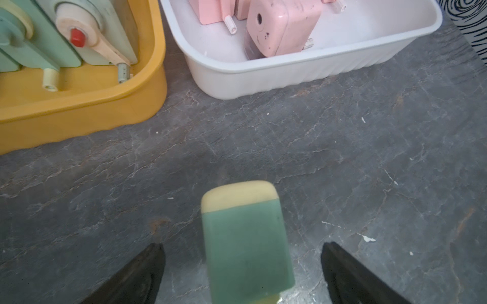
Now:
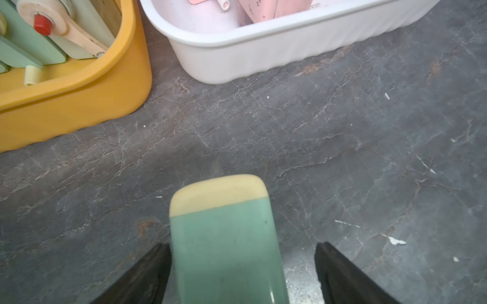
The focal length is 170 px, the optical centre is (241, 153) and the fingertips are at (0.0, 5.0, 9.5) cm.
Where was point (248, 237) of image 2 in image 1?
[265, 229]
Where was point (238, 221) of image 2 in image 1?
[258, 217]
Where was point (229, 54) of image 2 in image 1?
[241, 78]
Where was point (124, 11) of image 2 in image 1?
[156, 35]
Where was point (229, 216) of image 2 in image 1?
[251, 213]
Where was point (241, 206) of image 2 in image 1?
[261, 205]
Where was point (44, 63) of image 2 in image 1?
[60, 66]
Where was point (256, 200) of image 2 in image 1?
[271, 201]
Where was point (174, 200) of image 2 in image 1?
[205, 199]
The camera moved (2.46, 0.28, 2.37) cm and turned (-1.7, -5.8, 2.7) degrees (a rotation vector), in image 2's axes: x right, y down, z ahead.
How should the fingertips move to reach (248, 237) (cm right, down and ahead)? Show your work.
Match in image 1: (265, 229)
Lens distortion: small
Corrected for the turn = (265, 229) rotated by (1.7, 5.8, -2.7) degrees = (286, 223)
Disparity in x = 286 - 248 = 38 px
Pixels from centre = 286 - 241 = 45 px
Depth = (focal length * move right - pixels from centre * move ahead) / disparity = (170 * 2.46 - 45 * 2.37) / 38 = (418.2 - 106.65) / 38 = 311.55 / 38 = 8.2 cm
Right of the camera ≈ 0.3 cm
Down from the camera ≈ 3.8 cm
Offset = (right, down, depth) - fingertips = (0.3, 3.8, 8.2) - (0.0, 5.0, 9.5) = (0.3, -1.2, -1.3) cm
Between the fingers? maybe
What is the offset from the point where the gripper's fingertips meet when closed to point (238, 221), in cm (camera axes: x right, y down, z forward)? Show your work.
Match in image 1: (258, 217)
Lens distortion: small
Corrected for the turn = (258, 217) rotated by (1.7, 5.8, -2.7) degrees = (278, 211)
Disparity in x = 278 - 238 = 40 px
Pixels from centre = 278 - 241 = 37 px
Depth = (focal length * move right - pixels from centre * move ahead) / disparity = (170 * 2.46 - 37 * 2.37) / 40 = (418.2 - 87.69) / 40 = 330.51 / 40 = 8.3 cm
Right of the camera ≈ -0.2 cm
Down from the camera ≈ 3.1 cm
Offset = (right, down, depth) - fingertips = (-0.2, 3.1, 8.3) - (0.0, 5.0, 9.5) = (-0.2, -1.9, -1.2) cm
Between the fingers? no
